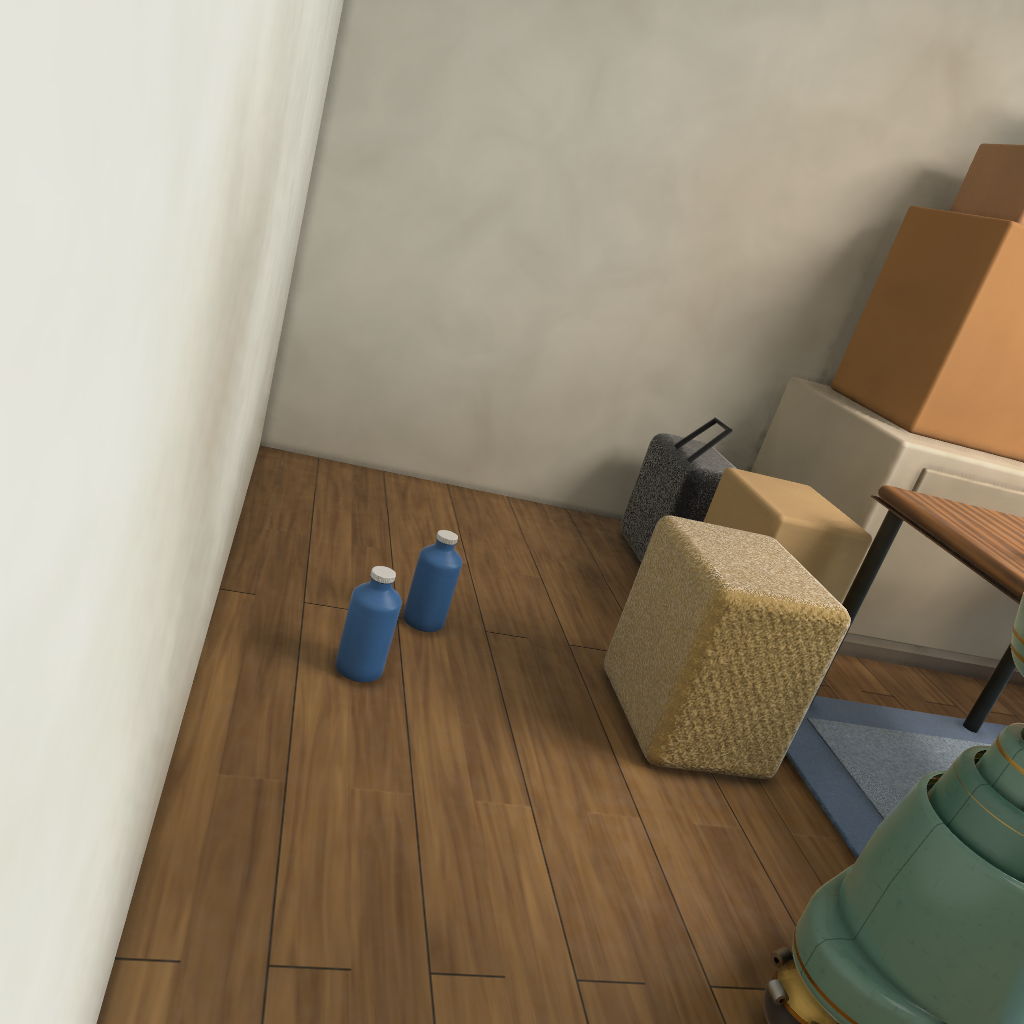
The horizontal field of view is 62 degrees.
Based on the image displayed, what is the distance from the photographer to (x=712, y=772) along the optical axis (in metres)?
2.284

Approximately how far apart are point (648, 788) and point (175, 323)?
5.942 ft

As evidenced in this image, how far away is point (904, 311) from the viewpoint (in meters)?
3.269

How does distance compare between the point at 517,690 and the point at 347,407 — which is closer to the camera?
the point at 517,690

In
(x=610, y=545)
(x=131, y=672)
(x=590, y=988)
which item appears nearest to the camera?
(x=131, y=672)

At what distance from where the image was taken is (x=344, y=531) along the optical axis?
3008mm

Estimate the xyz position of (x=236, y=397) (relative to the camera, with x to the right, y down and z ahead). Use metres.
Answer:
(-0.509, -0.211, 1.572)

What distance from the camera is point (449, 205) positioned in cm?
325.1

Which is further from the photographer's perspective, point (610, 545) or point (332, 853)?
point (610, 545)

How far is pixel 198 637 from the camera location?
1.895 meters

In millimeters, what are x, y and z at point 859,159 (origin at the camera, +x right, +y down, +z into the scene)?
(1405, -1426, 3443)

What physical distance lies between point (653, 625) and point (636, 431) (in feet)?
5.231

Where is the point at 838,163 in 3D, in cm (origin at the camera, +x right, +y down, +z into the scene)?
(131.7, -140.6, 343.5)

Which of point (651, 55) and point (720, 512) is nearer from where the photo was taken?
point (720, 512)

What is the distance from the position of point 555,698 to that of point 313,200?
80.14 inches

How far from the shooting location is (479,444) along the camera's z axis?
3675 millimetres

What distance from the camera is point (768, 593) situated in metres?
2.100

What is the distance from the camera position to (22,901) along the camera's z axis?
21.39 inches

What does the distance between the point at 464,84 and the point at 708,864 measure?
2.692m

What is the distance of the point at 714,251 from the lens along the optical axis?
349.9cm

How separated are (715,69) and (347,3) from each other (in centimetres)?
136.5

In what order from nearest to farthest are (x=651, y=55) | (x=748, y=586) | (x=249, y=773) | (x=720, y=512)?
(x=249, y=773) < (x=748, y=586) < (x=720, y=512) < (x=651, y=55)

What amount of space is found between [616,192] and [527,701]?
6.755 ft
